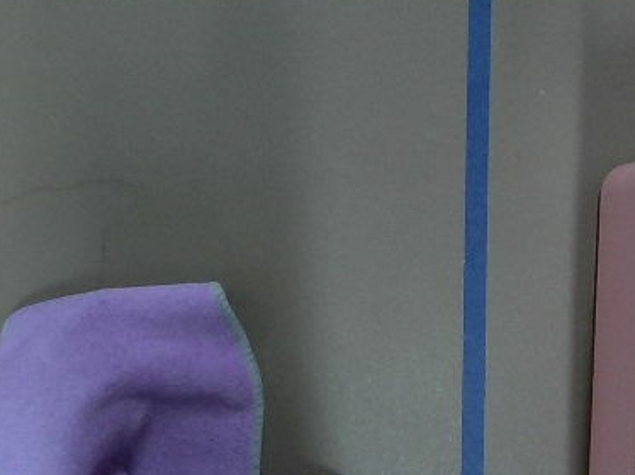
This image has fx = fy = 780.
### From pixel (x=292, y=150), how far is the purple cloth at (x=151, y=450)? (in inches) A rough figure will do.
6 in

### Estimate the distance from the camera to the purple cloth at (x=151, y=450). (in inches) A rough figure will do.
About 14 in from the camera.

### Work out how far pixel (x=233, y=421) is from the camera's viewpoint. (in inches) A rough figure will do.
Estimated at 14 in.

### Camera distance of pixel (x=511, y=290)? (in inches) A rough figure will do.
Its depth is about 14 in.

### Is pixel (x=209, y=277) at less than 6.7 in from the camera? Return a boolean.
false

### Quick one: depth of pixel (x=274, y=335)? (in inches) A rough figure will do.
It's roughly 14 in from the lens.

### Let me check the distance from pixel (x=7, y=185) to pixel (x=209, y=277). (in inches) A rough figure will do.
The distance is about 4 in.

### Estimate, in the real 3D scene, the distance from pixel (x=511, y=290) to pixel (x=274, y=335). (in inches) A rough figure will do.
4 in

